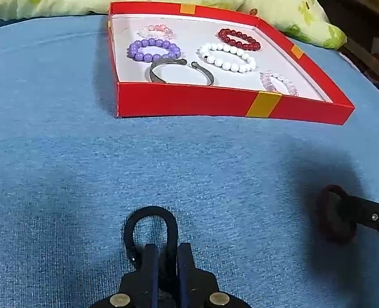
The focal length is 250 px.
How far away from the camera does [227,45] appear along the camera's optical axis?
30.3cm

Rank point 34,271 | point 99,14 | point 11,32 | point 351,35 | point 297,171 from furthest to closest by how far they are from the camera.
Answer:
point 351,35
point 99,14
point 11,32
point 297,171
point 34,271

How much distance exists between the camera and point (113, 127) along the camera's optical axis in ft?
0.607

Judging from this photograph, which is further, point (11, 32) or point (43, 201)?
point (11, 32)

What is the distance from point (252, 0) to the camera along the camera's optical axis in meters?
0.405

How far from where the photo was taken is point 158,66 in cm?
24.8

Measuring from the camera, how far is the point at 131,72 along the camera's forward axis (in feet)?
0.768

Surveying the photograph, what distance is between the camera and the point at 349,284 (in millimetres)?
141

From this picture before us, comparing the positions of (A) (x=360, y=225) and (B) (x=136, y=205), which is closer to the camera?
(B) (x=136, y=205)

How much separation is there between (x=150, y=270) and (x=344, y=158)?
228 millimetres

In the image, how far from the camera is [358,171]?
0.220m

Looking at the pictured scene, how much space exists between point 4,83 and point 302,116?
311 mm

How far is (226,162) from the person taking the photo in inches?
7.21

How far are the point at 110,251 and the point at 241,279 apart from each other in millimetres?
77

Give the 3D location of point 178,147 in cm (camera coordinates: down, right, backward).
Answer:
(-0.4, -0.8, -18.3)

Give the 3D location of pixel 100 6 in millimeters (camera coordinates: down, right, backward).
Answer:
(-249, -137, -347)

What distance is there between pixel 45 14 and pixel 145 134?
34.7 centimetres

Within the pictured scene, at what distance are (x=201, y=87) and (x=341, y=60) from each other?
0.529 meters

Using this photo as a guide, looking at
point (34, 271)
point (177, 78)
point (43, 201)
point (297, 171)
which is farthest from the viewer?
point (177, 78)

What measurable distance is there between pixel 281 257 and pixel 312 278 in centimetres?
3.0

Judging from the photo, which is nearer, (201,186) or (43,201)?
(43,201)

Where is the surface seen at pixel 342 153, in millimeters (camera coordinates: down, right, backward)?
(-6, 163, -232)

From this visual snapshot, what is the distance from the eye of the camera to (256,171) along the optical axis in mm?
185
